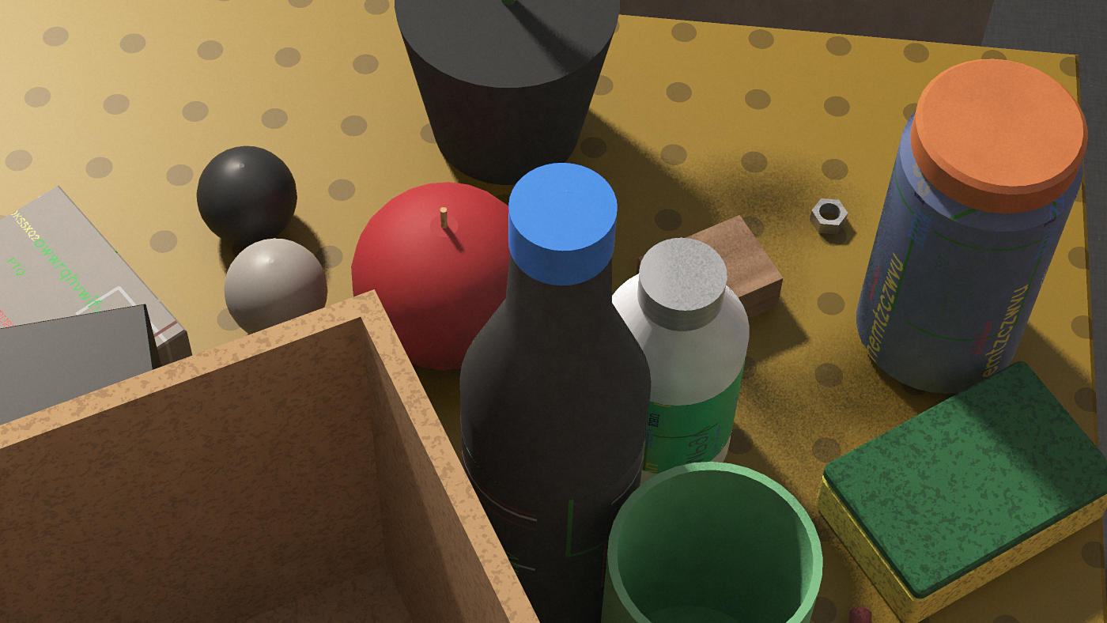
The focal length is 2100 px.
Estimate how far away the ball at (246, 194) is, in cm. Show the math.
Physical span ~ 3.9 cm
Edge pixels: (198, 209), (294, 180)
Span in pixels = sqrt((294 - 198)**2 + (209 - 180)**2) = 100 px
Distance = focal length * physical span / span in pixels = 2100 * 3.9 / 100 = 81.9 cm
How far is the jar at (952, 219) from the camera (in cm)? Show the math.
Physical span ~ 6.3 cm
Edge pixels: (887, 194), (1052, 258)
Span in pixels = sqrt((1052 - 887)**2 + (258 - 194)**2) = 177 px
Distance = focal length * physical span / span in pixels = 2100 * 6.3 / 177 = 74.7 cm
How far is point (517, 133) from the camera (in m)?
0.830
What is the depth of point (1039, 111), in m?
0.726
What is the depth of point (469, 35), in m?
0.810
